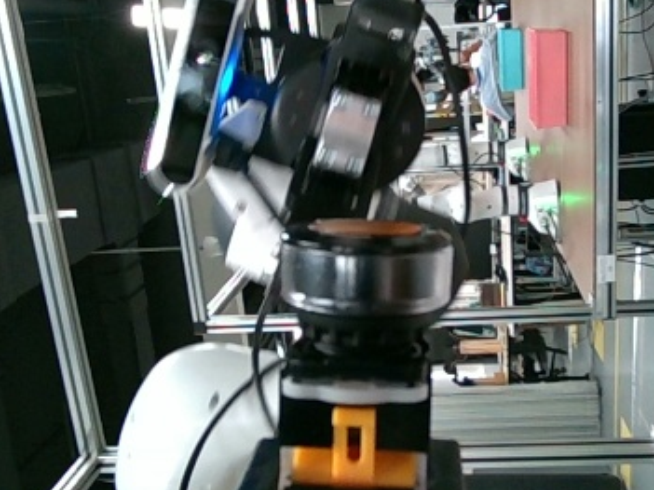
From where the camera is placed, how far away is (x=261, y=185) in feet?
1.19

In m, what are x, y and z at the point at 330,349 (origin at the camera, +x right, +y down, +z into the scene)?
(0.001, 0.021, 0.145)

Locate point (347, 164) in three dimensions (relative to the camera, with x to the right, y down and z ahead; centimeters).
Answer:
(0.9, -3.5, 31.7)

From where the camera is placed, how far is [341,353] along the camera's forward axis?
0.14m

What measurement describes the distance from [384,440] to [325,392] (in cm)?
1.5

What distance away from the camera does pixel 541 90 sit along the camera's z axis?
2455 mm

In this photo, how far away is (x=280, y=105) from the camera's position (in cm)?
35.3

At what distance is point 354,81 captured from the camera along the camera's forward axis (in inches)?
12.37

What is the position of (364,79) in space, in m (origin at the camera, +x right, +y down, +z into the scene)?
(0.017, -0.073, 0.314)

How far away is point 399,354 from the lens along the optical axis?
145 mm

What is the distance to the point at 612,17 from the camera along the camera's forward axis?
1.78 m

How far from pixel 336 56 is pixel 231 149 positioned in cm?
8.1

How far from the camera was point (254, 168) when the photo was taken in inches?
14.28

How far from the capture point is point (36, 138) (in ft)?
4.65

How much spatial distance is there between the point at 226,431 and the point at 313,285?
289mm
